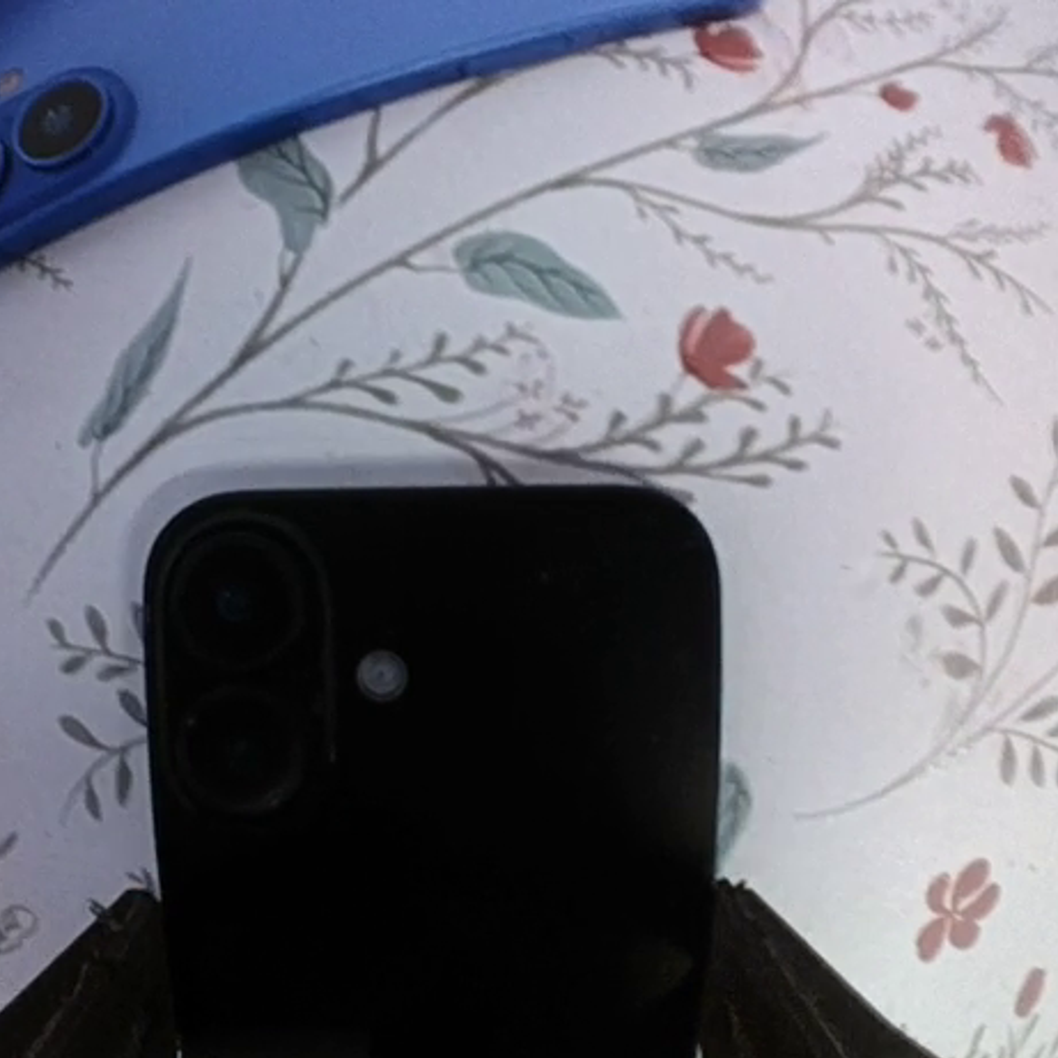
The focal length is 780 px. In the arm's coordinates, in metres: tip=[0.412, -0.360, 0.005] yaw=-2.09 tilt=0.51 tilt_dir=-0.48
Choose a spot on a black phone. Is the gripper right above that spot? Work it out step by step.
Black phone: pixel (441, 758)
Spot straight below the gripper: (436, 936)
Gap right in the image ≈ 0.000 m
Gap up in the image ≈ 0.026 m
Image right, in the arm's axes = (cos(yaw), sin(yaw)) = (cos(-2.09), sin(-2.09)) = (-0.496, -0.868)
Image up, in the arm's axes = (-sin(yaw), cos(yaw)) = (0.868, -0.496)
Move = gap right × image right + gap up × image up = 0.000 × (-0.496, -0.868) + 0.026 × (0.868, -0.496) = (0.023, -0.013) m
Target = tip + move = (0.412, -0.360) + (0.023, -0.013) = (0.435, -0.373) m
Length of the move = √(0.023² + (-0.013)²) = 0.026 m
Lined up (within 0.02 m)? 0.026 ≥ 0.02, so no
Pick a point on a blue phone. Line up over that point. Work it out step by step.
Blue phone: pixel (235, 81)
Spot straight below the gripper: (436, 936)
Gap right in the image ≈ -0.029 m
Gap up in the image ≈ 0.118 m
Image right, in the arm's axes = (cos(yaw), sin(yaw)) = (cos(-2.09), sin(-2.09)) = (-0.496, -0.868)
Image up, in the arm's axes = (-sin(yaw), cos(yaw)) = (0.868, -0.496)
Move = gap right × image right + gap up × image up = -0.029 × (-0.496, -0.868) + 0.118 × (0.868, -0.496) = (0.117, -0.033) m
Target = tip + move = (0.412, -0.360) + (0.117, -0.033) = (0.529, -0.393) m
Length of the move = √(0.117² + (-0.033)²) = 0.122 m
Already lined up (within 0.02 m)? 0.122 ≥ 0.02, so no
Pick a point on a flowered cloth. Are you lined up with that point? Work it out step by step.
Flowered cloth: pixel (900, 347)
Spot straight below the gripper: (436, 936)
Gap right in the image ≈ 0.068 m
Gap up in the image ≈ 0.080 m
Image right, in the arm's axes = (cos(yaw), sin(yaw)) = (cos(-2.09), sin(-2.09)) = (-0.496, -0.868)
Image up, in the arm's axes = (-sin(yaw), cos(yaw)) = (0.868, -0.496)
Move = gap right × image right + gap up × image up = 0.068 × (-0.496, -0.868) + 0.080 × (0.868, -0.496) = (0.036, -0.099) m
Target = tip + move = (0.412, -0.360) + (0.036, -0.099) = (0.448, -0.459) m
Length of the move = √(0.036² + (-0.099)²) = 0.105 m
Lined up (within 0.02 m)? 0.105 ≥ 0.02, so no
